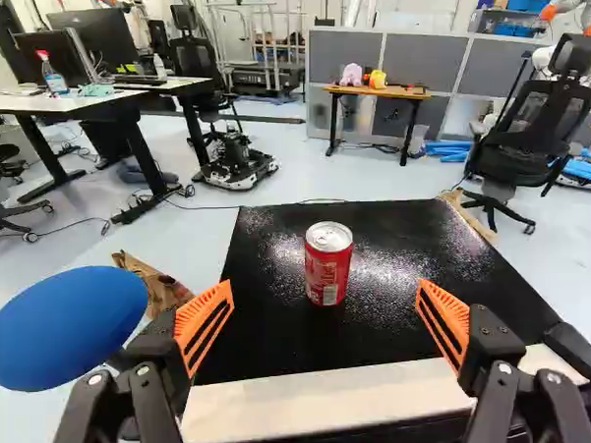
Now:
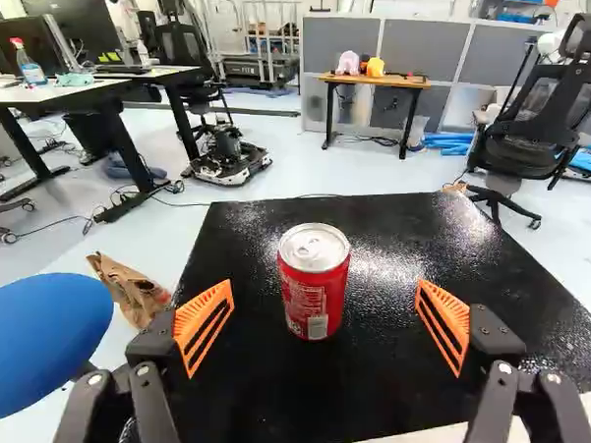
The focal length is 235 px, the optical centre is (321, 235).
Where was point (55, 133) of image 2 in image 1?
[70, 137]
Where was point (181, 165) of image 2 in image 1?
[191, 170]
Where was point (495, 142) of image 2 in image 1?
[490, 152]
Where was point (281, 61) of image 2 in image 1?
[287, 70]
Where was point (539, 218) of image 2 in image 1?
[533, 224]
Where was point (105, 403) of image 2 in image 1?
on the gripper
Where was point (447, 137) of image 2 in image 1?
[447, 144]
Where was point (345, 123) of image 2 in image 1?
[348, 131]
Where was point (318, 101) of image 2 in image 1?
[322, 109]
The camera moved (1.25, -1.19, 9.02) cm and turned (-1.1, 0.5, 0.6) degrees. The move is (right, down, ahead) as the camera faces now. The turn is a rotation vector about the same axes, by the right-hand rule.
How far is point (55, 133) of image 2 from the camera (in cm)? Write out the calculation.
Same point in image 1: (70, 137)
Lens distortion: too large to triangulate
Estimated depth ≈ 290.9 cm
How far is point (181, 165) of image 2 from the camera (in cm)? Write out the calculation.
Same point in image 1: (191, 170)
Lens distortion: small
With the camera's turn undone = (191, 170) rotated by (1.1, -0.5, -0.6) degrees = (187, 166)
Parallax in x = 187 − 181 = 6 px, too small to triangulate
Estimated depth ≈ 228.4 cm
